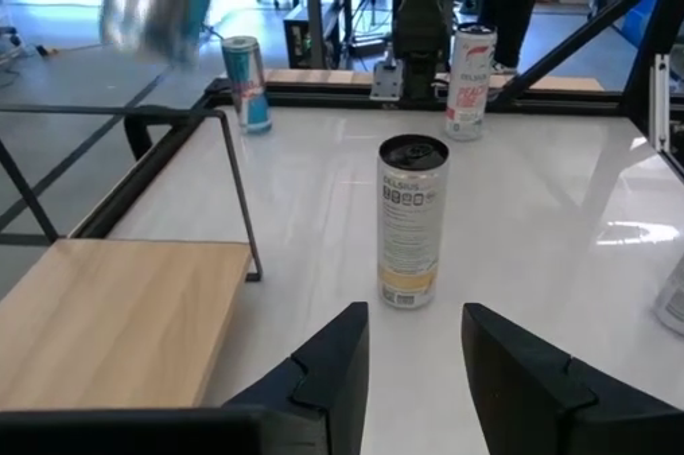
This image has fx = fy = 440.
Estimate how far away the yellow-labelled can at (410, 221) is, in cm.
35.9
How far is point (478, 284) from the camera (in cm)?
45.1
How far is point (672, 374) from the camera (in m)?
0.372
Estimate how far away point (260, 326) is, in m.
0.406
